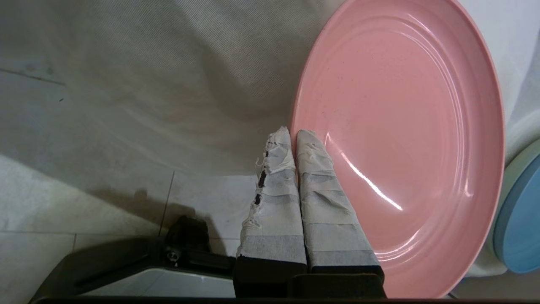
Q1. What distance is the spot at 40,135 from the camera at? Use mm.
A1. 532 mm

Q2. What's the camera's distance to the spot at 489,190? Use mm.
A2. 203 mm

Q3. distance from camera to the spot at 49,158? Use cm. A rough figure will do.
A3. 55 cm

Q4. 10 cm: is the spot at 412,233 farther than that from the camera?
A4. Yes

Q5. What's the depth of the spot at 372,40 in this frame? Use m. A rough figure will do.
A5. 0.17 m

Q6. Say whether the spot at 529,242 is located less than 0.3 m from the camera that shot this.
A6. No

